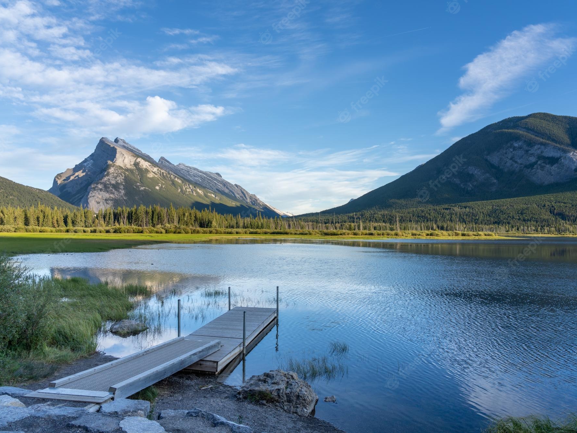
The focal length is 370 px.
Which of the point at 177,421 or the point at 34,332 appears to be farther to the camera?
the point at 34,332

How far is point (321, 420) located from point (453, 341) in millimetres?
10215

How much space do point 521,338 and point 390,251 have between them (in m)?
57.6

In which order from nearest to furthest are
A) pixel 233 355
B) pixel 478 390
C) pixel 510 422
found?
pixel 510 422, pixel 478 390, pixel 233 355

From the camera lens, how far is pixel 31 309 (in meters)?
14.6

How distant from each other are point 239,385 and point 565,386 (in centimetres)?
1160

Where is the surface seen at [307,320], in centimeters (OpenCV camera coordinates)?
(116, 628, 2242)

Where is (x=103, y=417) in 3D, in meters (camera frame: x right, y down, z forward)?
(-3.85, 4.19, 7.76)

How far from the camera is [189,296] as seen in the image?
1118 inches

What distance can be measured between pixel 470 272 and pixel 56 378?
43.6 m

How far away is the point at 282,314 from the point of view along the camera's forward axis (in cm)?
2373

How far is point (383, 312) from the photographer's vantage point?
24.2 metres

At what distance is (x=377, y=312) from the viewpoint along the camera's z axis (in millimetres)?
24049

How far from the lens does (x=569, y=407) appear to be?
11.6 m

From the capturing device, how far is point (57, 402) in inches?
349

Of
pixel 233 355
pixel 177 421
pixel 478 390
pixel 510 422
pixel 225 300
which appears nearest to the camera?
pixel 177 421

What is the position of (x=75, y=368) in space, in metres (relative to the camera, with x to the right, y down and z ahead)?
(-7.72, 5.51, 13.51)

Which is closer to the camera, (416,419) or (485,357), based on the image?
(416,419)

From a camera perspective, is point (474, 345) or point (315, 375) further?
point (474, 345)

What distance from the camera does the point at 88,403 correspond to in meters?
8.92

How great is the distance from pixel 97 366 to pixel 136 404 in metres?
4.56

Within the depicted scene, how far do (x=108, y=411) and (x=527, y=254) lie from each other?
7852 centimetres

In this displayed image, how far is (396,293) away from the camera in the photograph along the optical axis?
30.7 m
